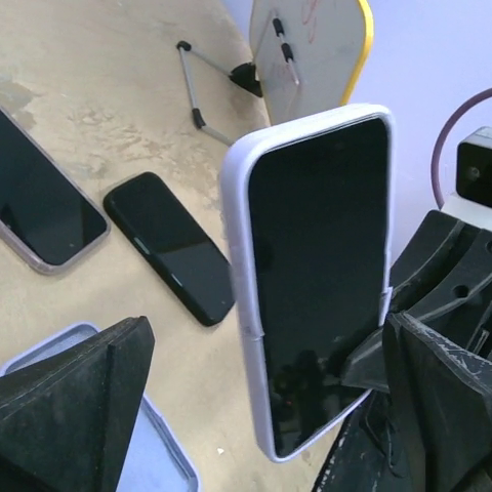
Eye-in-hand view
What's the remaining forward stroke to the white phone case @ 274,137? 26 mm
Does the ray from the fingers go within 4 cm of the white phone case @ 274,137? no
